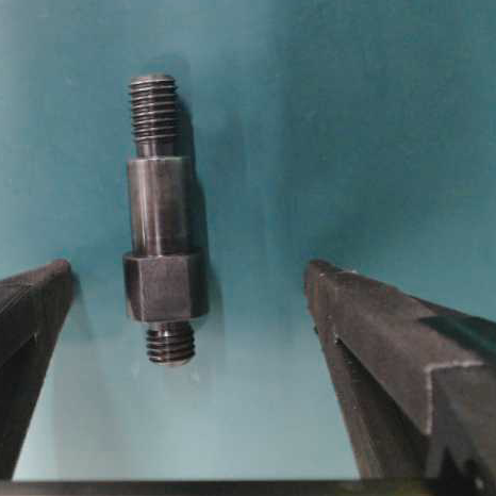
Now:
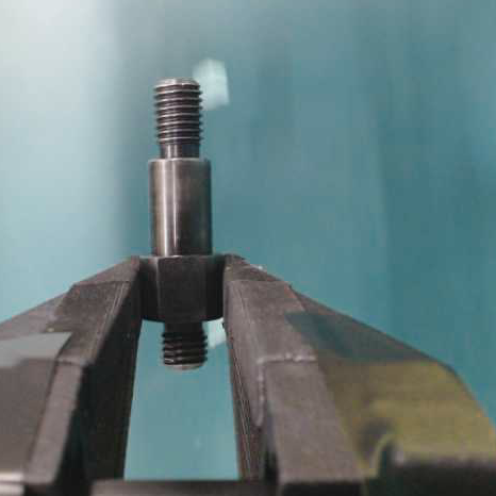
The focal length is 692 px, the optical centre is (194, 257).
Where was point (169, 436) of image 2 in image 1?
[106, 371]
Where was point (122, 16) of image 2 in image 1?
out of view
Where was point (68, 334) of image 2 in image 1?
on the gripper
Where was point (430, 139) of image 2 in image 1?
out of view
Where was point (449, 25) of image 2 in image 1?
out of view
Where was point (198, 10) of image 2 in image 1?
out of view
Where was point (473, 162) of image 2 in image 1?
out of view
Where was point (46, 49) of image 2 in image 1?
out of view
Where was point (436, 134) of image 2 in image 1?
out of view
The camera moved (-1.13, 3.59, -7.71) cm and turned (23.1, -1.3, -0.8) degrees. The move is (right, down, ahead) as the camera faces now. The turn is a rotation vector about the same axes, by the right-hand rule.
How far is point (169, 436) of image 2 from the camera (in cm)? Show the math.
Same point in image 1: (106, 371)
Lens distortion: small
Corrected for the turn = (106, 371) rotated by (-23.1, 1.3, 0.8) degrees = (105, 695)
Shift in y = 695 - 436 = 259 px
Pixels from centre = 695 - 257 = 438 px
Depth = (focal length × move down - pixels from centre × move ahead) / shift = (692 × 3.59 - 438 × (-7.71)) / 259 = (2484.28 - (-3376.98)) / 259 = 5861.26 / 259 = 22.6 cm
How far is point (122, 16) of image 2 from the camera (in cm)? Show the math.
Same point in image 1: out of view, so can't triangulate
Depth by eye ≈ 25.6 cm
